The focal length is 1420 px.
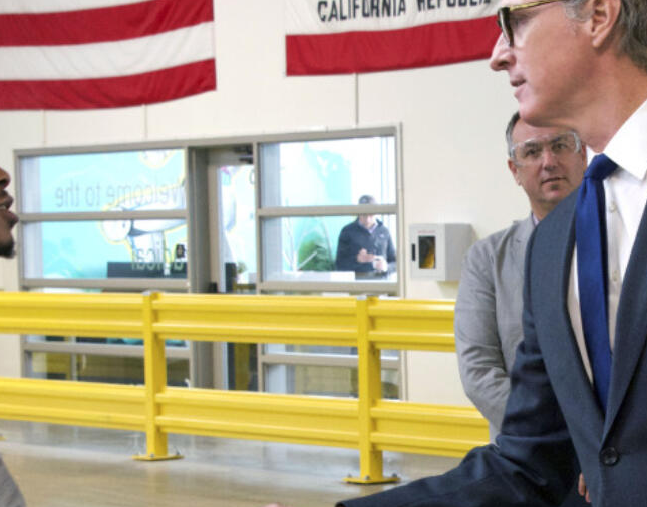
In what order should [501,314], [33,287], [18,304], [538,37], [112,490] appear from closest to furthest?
[538,37], [501,314], [112,490], [18,304], [33,287]

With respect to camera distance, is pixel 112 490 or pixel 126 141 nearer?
pixel 112 490

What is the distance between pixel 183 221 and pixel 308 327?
13.2ft

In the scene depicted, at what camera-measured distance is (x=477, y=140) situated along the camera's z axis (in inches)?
464

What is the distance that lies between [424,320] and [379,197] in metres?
3.02

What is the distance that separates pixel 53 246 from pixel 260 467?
5517 mm

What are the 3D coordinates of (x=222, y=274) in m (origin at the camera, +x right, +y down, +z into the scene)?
(-1.01, 0.21, 14.07)

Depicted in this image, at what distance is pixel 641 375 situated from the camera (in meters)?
2.11

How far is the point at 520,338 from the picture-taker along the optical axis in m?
4.49

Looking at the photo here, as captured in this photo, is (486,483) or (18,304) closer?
(486,483)

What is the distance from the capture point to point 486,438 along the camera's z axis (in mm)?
9307

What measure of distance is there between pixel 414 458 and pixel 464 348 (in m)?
6.79

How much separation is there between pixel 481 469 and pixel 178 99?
11.4 m

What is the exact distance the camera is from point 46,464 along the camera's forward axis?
11.1 m

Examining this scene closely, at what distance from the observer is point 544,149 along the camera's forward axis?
4.36 metres

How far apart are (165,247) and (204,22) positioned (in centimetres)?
233

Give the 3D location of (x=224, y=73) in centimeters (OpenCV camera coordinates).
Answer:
(-94, -170, 1347)

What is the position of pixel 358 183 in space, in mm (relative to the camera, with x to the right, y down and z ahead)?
(315, -624, 12766)

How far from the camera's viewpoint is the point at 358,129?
12.5 m

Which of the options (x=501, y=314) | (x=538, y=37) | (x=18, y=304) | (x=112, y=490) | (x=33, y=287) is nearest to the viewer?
(x=538, y=37)

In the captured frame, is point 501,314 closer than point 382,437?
Yes

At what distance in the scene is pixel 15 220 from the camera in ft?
9.20

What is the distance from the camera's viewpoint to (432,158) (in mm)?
12102
